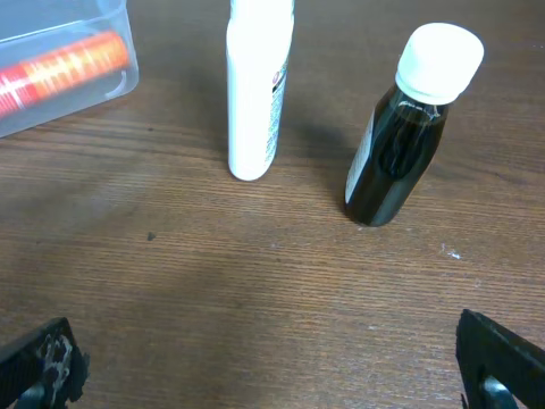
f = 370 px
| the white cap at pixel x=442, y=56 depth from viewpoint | 5.9 in. |
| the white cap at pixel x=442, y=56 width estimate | 1.2 in. |
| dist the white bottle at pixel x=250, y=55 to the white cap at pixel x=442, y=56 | 3.2 in. |
